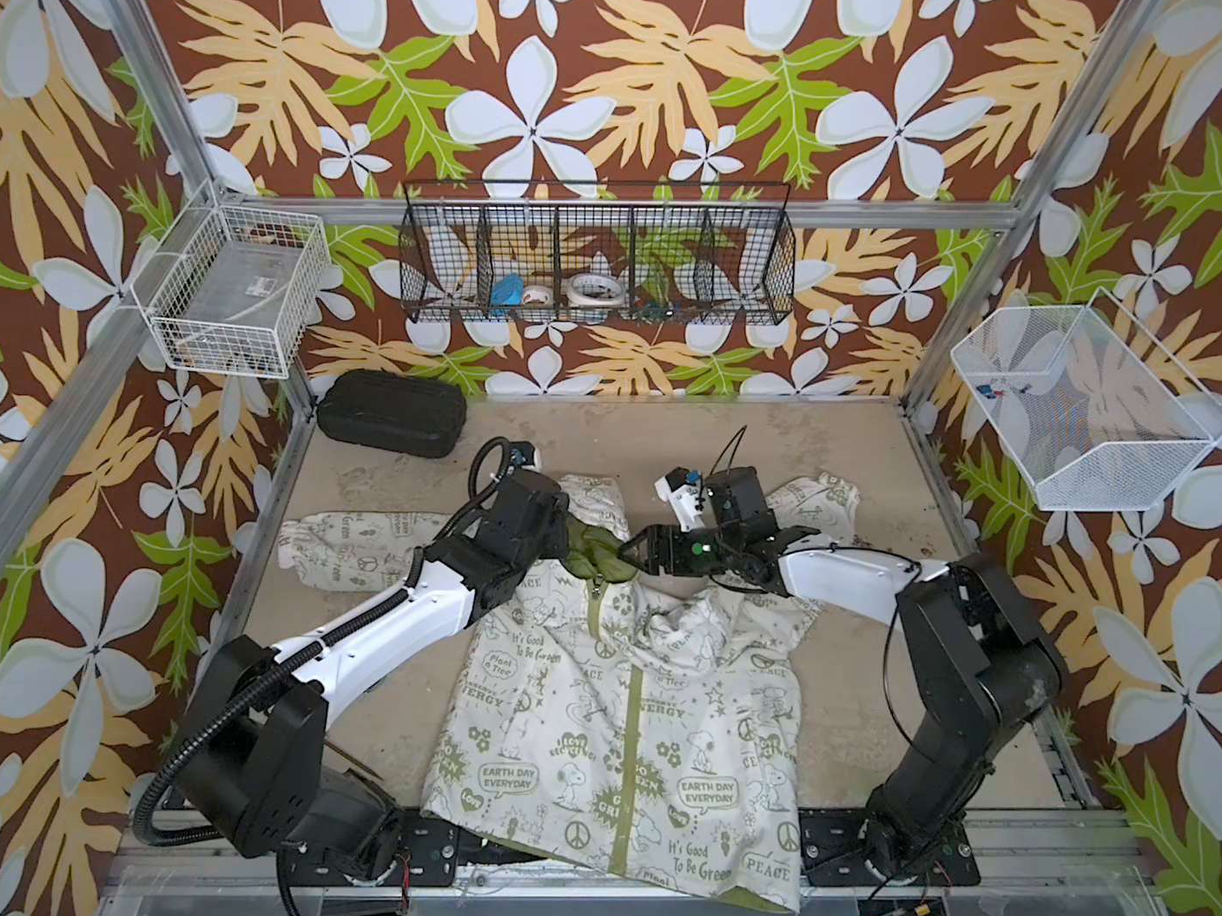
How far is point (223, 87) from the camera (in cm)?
83.3
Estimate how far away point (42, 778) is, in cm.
64.9
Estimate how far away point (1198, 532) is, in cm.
68.6
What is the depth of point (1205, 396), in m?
0.67
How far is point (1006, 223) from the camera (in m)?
0.96
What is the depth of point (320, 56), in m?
0.80
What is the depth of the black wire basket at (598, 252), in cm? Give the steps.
Edge pixels: (598, 324), (599, 181)
Physical span: about 21.4 cm
Span in pixels = sqrt((599 - 598)^2 + (324 - 181)^2) = 143 px
Focal length: about 640 px
Distance = focal length * physical span / span in pixels = 640 * 21.4 / 143 = 95.8 cm
